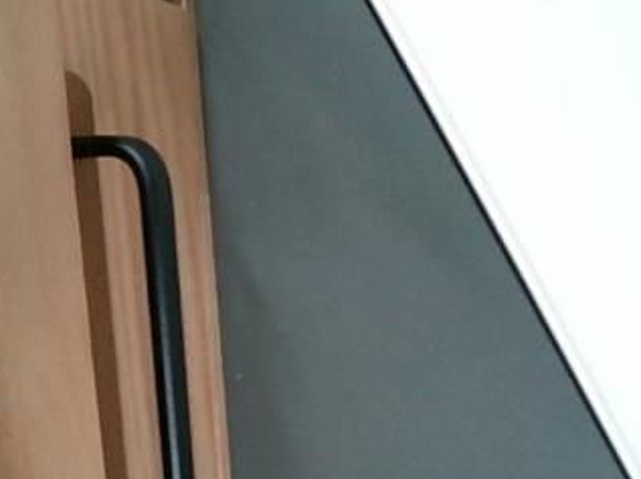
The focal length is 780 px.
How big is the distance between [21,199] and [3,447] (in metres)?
0.067

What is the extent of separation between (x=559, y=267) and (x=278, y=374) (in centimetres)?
14.1

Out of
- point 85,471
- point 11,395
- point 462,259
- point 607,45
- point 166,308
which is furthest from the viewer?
point 462,259

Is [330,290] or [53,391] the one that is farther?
[330,290]

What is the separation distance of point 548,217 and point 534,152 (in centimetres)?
2.8

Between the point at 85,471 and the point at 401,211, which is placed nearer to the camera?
the point at 85,471

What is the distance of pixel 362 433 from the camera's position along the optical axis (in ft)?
1.259

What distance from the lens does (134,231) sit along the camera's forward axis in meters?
0.285

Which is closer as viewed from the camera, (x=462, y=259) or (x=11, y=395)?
(x=11, y=395)

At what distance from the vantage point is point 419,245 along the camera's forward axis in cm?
36.6

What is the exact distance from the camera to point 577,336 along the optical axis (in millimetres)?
352

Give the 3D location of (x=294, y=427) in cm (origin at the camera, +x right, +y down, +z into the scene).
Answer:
(-1.4, 9.6, 39.2)

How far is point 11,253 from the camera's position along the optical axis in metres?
0.198

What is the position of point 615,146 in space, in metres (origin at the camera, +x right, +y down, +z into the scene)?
(0.120, -0.038, 0.341)

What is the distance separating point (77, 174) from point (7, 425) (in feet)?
0.310

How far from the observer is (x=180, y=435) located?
26.4cm

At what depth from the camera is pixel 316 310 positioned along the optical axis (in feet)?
1.251

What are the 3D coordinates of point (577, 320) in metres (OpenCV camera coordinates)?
(0.110, 0.036, 0.352)

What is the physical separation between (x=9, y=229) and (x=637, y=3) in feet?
0.862

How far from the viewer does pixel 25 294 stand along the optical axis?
7.98 inches

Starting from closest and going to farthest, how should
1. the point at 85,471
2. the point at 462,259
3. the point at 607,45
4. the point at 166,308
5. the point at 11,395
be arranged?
the point at 11,395 → the point at 85,471 → the point at 166,308 → the point at 607,45 → the point at 462,259

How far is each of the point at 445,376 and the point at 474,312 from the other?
3.4 cm

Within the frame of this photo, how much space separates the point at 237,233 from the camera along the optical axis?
0.386 metres
